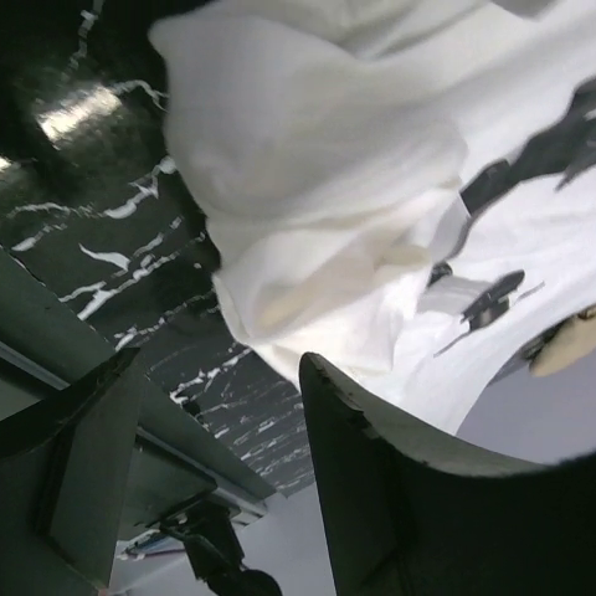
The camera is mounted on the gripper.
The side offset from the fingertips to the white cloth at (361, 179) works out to 4.6 cm to the right.
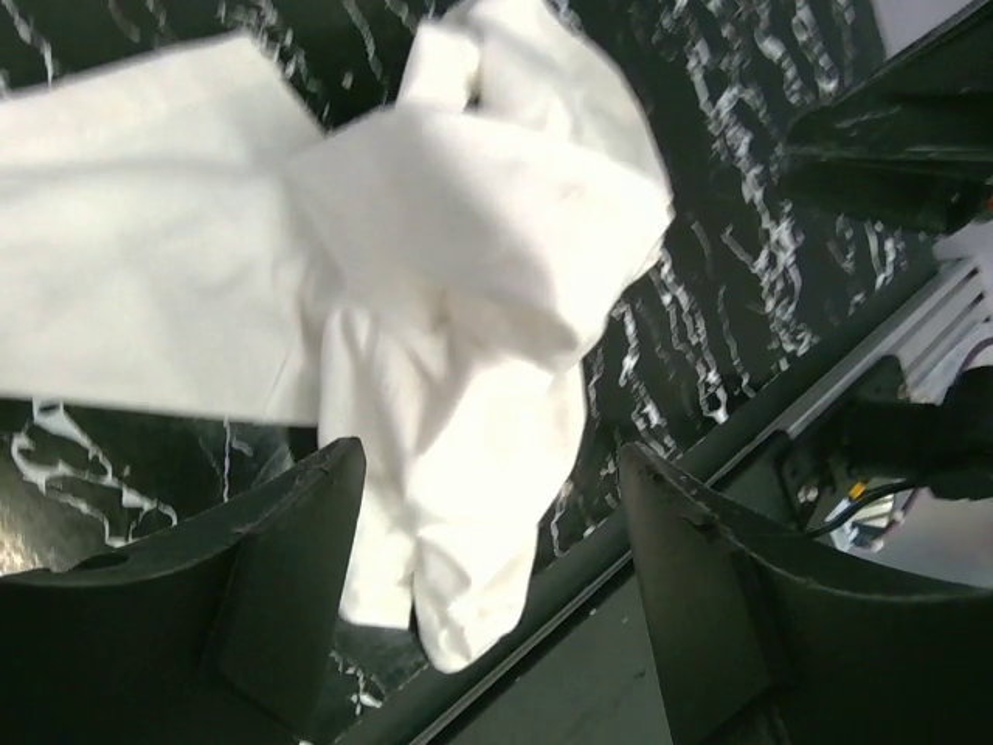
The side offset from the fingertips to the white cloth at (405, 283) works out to 3.8 cm to the left.
